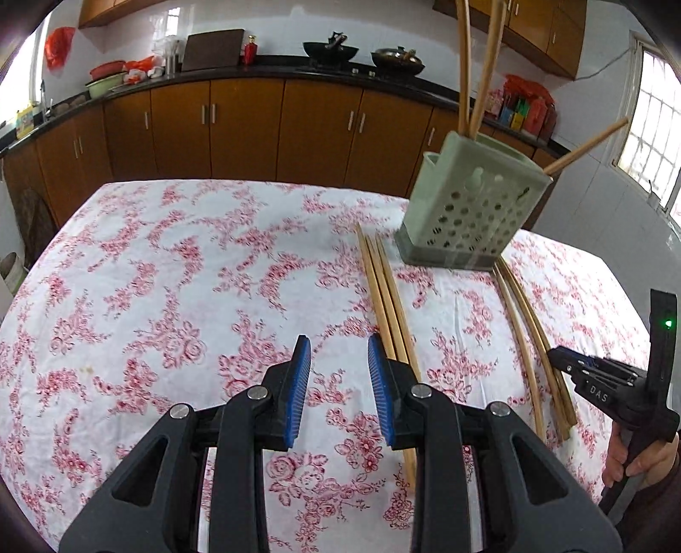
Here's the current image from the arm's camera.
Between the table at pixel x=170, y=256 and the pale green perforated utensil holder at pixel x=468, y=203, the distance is 283 mm.
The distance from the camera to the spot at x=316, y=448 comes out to 131 mm.
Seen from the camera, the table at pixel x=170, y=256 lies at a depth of 213 mm.
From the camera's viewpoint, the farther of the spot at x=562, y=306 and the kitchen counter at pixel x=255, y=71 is the kitchen counter at pixel x=255, y=71.
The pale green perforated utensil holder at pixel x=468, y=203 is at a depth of 213 mm.
